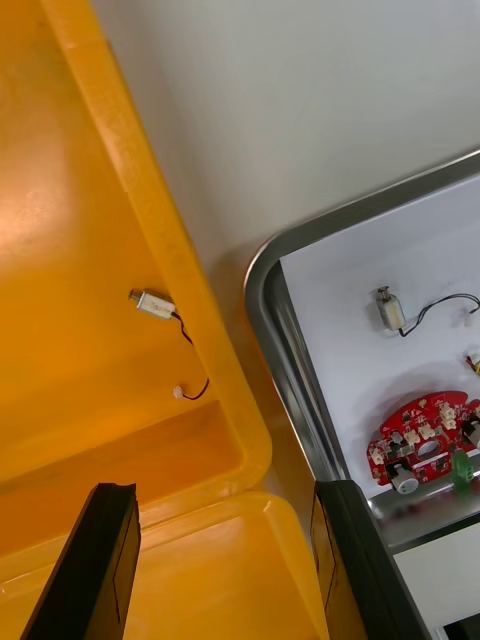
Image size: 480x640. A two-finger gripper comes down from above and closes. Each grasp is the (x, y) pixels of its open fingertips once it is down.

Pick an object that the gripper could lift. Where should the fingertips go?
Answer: [[363, 316], [410, 295]]

